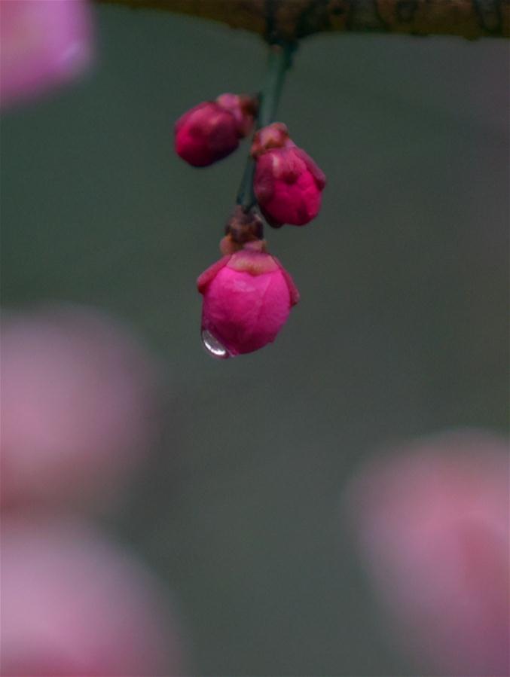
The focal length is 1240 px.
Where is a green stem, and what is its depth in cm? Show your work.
Pixel: (266, 114)
Endpoints: (243, 208), (282, 46)
Size in the image = √((282 - 243)² + (208 - 46)²) = 167 px
Physical size ≈ 1.5 cm
Depth = focal length × physical size / size in the image = 1240 × 1.5 / 167 = 11.1 cm
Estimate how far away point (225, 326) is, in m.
0.11
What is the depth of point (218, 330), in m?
0.11
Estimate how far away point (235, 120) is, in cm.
11.6
